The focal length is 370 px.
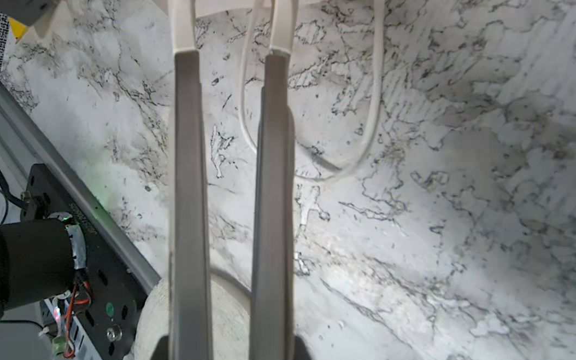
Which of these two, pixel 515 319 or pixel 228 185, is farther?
pixel 228 185

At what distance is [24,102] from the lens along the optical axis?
368 mm

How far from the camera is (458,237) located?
167 millimetres

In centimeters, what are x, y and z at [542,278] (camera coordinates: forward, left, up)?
(15.4, -9.2, -3.3)

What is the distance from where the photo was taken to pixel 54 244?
10.92 inches

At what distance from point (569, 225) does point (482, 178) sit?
30 mm

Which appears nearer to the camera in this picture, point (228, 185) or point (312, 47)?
point (312, 47)

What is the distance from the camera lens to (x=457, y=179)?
0.544ft

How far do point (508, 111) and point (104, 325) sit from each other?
0.965 ft

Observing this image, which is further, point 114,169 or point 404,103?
point 114,169

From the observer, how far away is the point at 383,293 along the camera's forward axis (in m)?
0.183

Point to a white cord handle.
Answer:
(376,88)

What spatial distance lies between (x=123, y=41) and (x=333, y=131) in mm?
195

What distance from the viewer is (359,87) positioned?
0.183m

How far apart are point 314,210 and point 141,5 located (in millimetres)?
199

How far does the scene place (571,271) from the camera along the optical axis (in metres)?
0.150

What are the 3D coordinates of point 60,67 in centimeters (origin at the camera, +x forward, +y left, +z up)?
(32.6, 22.3, 10.3)

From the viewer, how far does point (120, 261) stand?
283 millimetres
